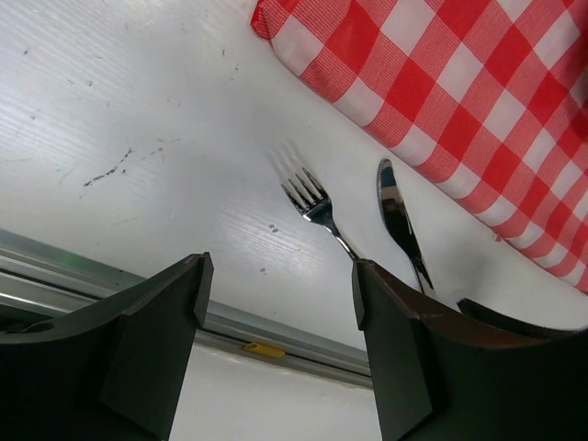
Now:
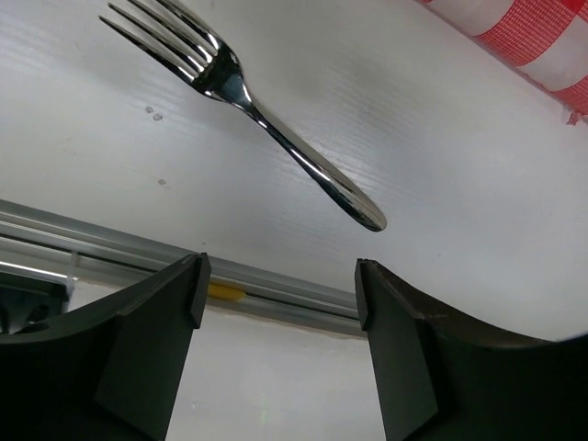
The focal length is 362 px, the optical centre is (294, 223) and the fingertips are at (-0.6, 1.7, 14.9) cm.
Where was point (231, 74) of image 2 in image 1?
[326, 210]
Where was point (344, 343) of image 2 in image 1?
[351, 391]
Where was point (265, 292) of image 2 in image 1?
[299, 352]
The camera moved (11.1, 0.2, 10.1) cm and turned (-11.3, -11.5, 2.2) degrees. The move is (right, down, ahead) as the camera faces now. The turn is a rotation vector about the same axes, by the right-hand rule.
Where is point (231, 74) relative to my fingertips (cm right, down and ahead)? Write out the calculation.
Same point in image 1: (326, 210)
Lens distortion: small
Corrected for the turn = (326, 210) rotated by (11.3, 11.5, -2.2) degrees = (402, 132)
Shift in x = 402 − 231 = 171 px
Pixels from centre = 402 − 294 = 108 px
Depth = (focal length × move right − pixels from centre × move ahead) ÷ shift = (362 × 11.1 − 108 × 10.1) ÷ 171 = (4018.2 − 1090.8) ÷ 171 = 2927.4 ÷ 171 = 17.1 cm
Right of the camera = (x − centre x) × depth ÷ focal length = (231 − 294) × 17.1 ÷ 362 = -3.0 cm
Down from the camera = (y − centre y) × depth ÷ focal length = (74 − 223) × 17.1 ÷ 362 = -7.0 cm
Offset = (right, down, depth) − fingertips = (-3.0, -7.0, 17.1) − (-0.6, 1.7, 14.9) = (-2.4, -8.7, 2.2) cm
Would the fingertips close on that exact spot? no
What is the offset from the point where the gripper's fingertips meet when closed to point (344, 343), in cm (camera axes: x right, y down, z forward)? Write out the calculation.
Same point in image 1: (351, 391)
Lens distortion: small
Corrected for the turn = (351, 391) rotated by (11.3, 11.5, -2.2) degrees = (427, 313)
Shift in x = 427 − 344 = 83 px
Pixels from centre = 427 − 294 = 133 px
Depth = (focal length × move right − pixels from centre × move ahead) ÷ shift = (362 × 11.1 − 133 × 10.1) ÷ 83 = (4018.2 − 1343.3) ÷ 83 = 2674.9 ÷ 83 = 32.2 cm
Right of the camera = (x − centre x) × depth ÷ focal length = (344 − 294) × 32.2 ÷ 362 = 4.4 cm
Down from the camera = (y − centre y) × depth ÷ focal length = (343 − 223) × 32.2 ÷ 362 = 10.7 cm
Offset = (right, down, depth) − fingertips = (4.4, 10.7, 32.2) − (-0.6, 1.7, 14.9) = (5.0, 9.0, 17.3) cm
Would the fingertips close on that exact spot? no
